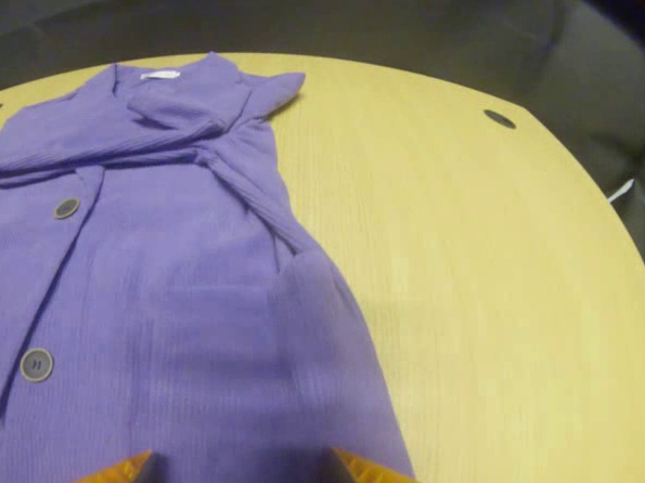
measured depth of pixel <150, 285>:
178mm.
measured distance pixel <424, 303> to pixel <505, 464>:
128mm.
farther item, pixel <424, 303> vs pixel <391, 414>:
Pixel <424, 303>.
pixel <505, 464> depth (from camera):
147mm.
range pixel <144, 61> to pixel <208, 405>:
675mm.
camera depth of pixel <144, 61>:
521mm.
